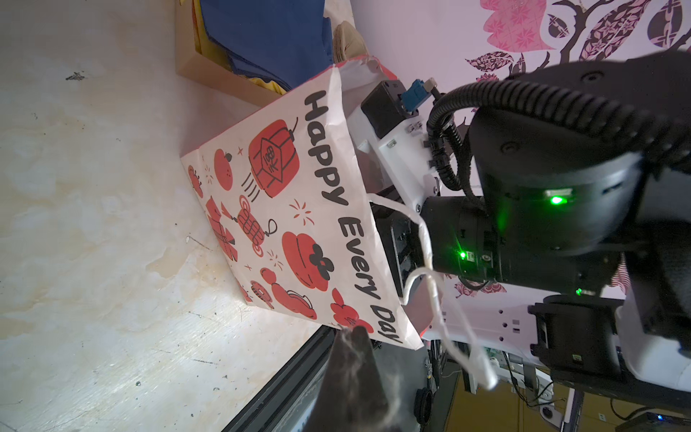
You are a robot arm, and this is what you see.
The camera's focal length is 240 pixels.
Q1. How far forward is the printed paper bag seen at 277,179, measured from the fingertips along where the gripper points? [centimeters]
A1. 11.0 centimeters.

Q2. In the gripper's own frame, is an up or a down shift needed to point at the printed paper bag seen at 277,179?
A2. Up.

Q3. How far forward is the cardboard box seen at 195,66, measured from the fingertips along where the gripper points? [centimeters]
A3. 27.0 centimeters.

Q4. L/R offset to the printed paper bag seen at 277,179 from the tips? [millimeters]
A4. Left 52 millimeters.

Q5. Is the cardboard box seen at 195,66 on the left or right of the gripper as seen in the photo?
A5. Left.

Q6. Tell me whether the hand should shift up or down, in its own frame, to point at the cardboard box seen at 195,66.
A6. Up.

